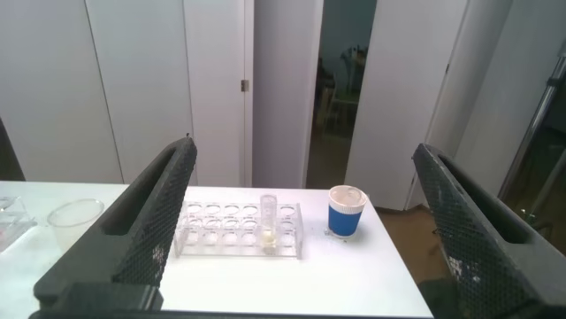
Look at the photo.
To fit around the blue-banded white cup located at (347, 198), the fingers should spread 6.4 cm.
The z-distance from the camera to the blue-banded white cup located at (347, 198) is 57.4 cm.
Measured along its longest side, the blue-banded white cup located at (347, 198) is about 10.2 cm.
